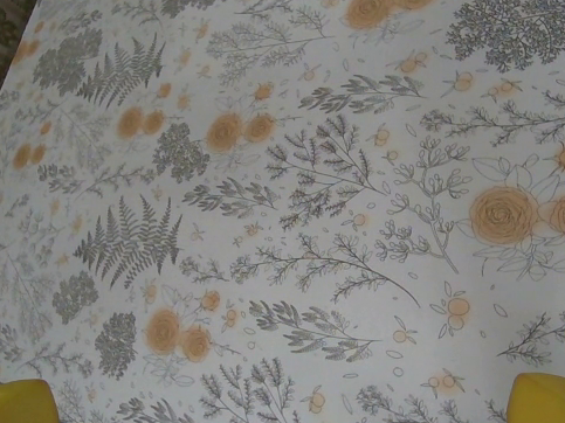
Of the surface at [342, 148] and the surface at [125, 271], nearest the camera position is the surface at [342, 148].
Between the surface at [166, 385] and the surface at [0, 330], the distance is 28 cm.
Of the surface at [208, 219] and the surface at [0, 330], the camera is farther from the surface at [0, 330].
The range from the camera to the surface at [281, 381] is 33 cm.
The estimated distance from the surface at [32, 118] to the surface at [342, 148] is 50 cm.
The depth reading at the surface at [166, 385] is 39 cm.
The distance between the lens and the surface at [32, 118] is 65 cm.
